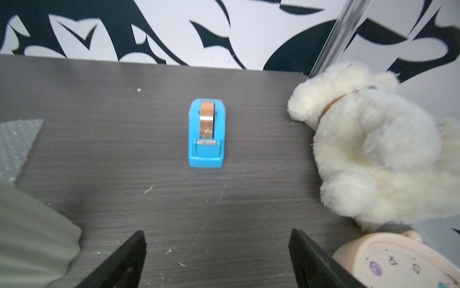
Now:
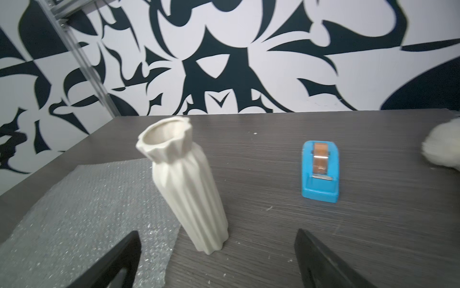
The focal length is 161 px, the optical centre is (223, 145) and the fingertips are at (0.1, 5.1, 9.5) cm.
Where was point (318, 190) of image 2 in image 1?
[204, 157]
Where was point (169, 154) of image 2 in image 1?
out of view
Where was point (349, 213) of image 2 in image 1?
[232, 176]
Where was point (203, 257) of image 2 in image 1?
out of view
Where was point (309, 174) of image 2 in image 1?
[194, 140]
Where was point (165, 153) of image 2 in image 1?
out of view
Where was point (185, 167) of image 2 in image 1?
out of view
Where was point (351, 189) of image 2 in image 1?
[236, 150]
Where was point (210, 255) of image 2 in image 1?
out of view
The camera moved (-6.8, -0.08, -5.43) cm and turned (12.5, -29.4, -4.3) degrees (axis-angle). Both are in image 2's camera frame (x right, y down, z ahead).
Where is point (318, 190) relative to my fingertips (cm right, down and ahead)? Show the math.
In image 1: (204, 157)
Lens distortion: small
Corrected for the turn = (204, 157) rotated by (-12.5, 29.4, 4.3) degrees = (289, 198)
Disparity in x = 289 - 318 = -29 px
Pixels from centre = 289 - 223 = 66 px
Depth = (focal length * move right - pixels from centre * move ahead) / disparity = (161 * (-6.8) - 66 * (-5.43)) / (-29) = (-1094.8 - (-358.38)) / (-29) = -736.42 / (-29) = 25.4 cm
Right of the camera ~ 15.1 cm
Down from the camera ~ 6.8 cm
Offset = (right, down, depth) - fingertips = (15.1, 6.8, 25.4) - (0.1, 5.1, 9.5) = (15.0, 1.7, 15.9) cm
Would the fingertips close on that exact spot? no
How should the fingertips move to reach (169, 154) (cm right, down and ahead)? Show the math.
In image 1: out of view, so can't triangulate
Estimated depth ~ 14.6 cm
Right of the camera = (x - centre x) * depth / focal length = (169 - 223) * 14.6 / 161 = -4.9 cm
Down from the camera = (y - centre y) * depth / focal length = (154 - 145) * 14.6 / 161 = 0.8 cm
Offset = (right, down, depth) - fingertips = (-4.9, 0.8, 14.6) - (0.1, 5.1, 9.5) = (-5.0, -4.3, 5.1) cm
Would the fingertips close on that exact spot? no
